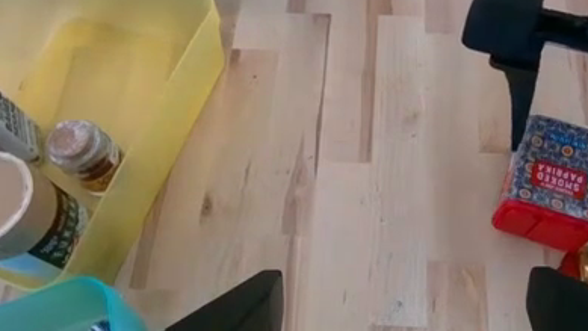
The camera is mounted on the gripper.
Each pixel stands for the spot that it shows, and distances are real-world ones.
The vector from pixel (x=319, y=91) to pixel (x=368, y=53) has a length of 5.8 cm.
From the viewpoint of this photo, pixel (x=316, y=298) is 34.9 cm away.
The camera is separated from pixel (x=322, y=103) by 42.5 cm.
